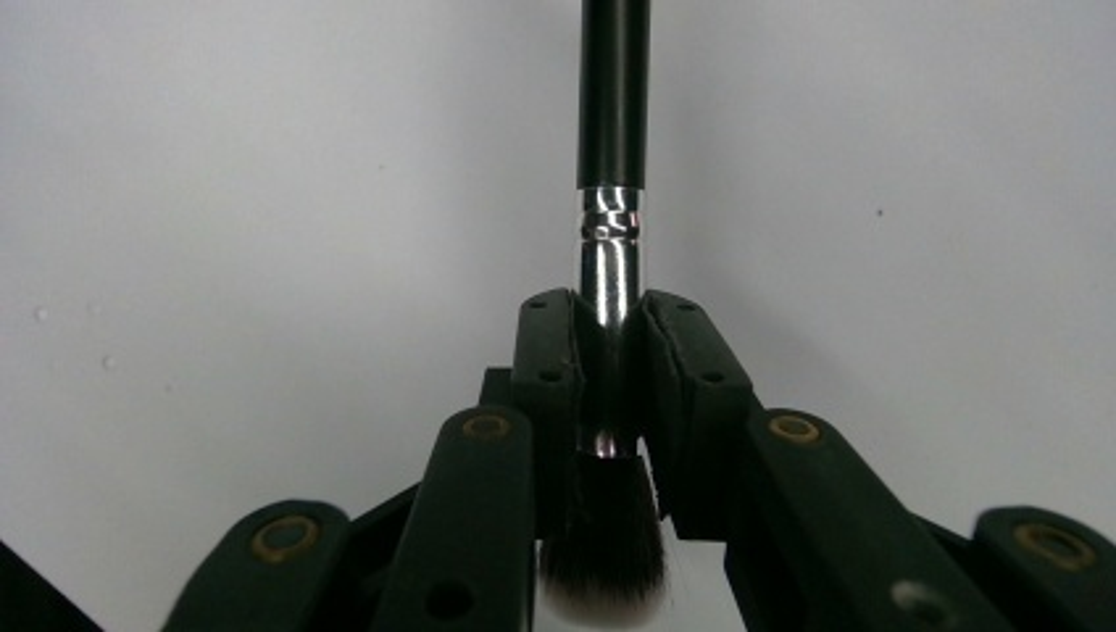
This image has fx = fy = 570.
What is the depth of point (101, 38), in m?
0.15
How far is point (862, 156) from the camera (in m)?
0.15
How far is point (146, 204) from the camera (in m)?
0.15
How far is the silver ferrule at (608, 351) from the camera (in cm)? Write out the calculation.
Real size ≈ 4.1 cm
Edge pixels: (607, 457), (611, 188)
Size in the image = √((611 - 607)² + (457 - 188)²) = 269 px
Depth = focal length · real size / size in the image = 570 · 4.1 / 269 = 8.7 cm
